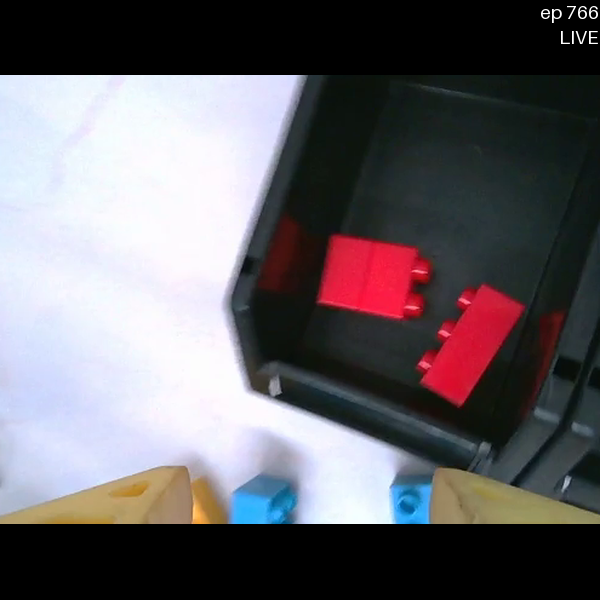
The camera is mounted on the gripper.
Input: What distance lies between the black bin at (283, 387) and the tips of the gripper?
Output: roughly 12.3 centimetres
